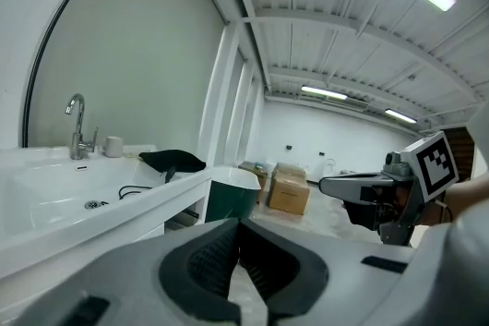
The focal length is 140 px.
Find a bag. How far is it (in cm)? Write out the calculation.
Location: (172, 160)
Edge pixels: (151, 167), (205, 162)
Span in pixels = sqrt((205 - 151)^2 + (167 - 162)^2) = 54 px
Real span ≈ 26.6 cm
Distance from the camera = focal length * real span / span in pixels = 140 * 26.6 / 54 = 69.0 cm
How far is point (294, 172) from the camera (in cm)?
251.6
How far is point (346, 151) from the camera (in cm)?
382.3
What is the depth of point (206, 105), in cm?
167.0
